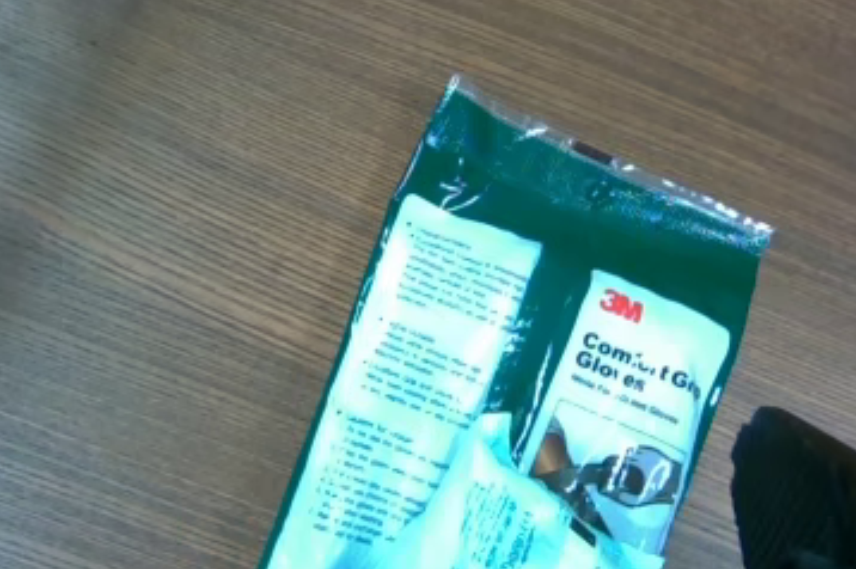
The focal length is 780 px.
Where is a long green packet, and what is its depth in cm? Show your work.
Pixel: (551, 311)
Edge pixels: (346, 340), (694, 466)
Apparent span = √((694 − 346)² + (466 − 340)²) = 370 px
Physical span ≈ 12.8 cm
Depth = focal length × physical span / apparent span = 780 × 12.8 / 370 = 27.0 cm
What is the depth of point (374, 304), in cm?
26.3
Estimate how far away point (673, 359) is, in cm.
27.0
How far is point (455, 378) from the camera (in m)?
0.261
